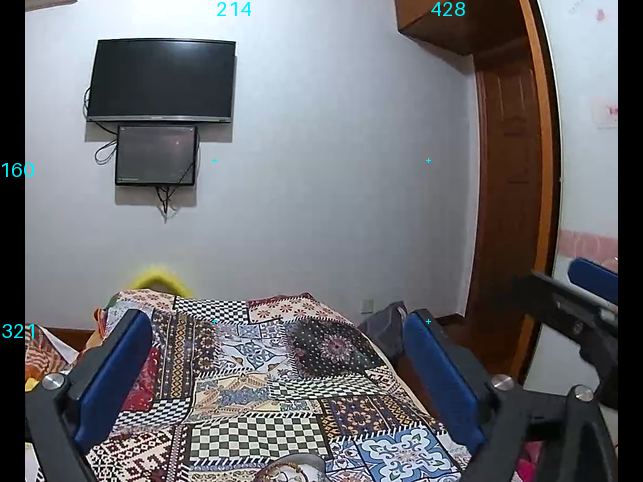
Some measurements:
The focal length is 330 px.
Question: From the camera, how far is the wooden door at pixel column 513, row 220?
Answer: 1.88 m

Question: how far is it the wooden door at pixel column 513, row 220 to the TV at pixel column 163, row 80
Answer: 2.18 m

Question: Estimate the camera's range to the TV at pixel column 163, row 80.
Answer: 1.29 m

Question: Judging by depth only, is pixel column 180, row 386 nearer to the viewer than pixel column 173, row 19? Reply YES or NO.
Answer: YES

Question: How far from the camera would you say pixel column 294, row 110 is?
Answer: 1.65 m

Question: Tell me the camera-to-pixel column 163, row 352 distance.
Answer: 0.71 m

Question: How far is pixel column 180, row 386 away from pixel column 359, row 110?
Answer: 1.67 m

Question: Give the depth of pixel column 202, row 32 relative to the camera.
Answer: 1.38 m

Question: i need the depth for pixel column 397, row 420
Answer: 0.51 m

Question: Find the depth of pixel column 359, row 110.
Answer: 1.80 m

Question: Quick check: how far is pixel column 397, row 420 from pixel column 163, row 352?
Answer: 0.56 m

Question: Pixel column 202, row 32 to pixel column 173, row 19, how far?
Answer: 0.19 m

